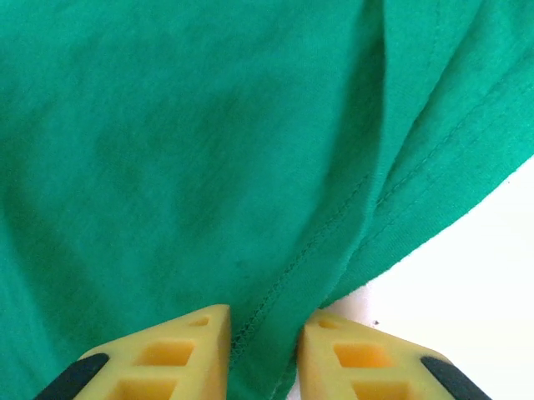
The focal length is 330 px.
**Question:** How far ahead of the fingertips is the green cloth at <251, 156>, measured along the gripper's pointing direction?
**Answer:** Looks like 18 mm.

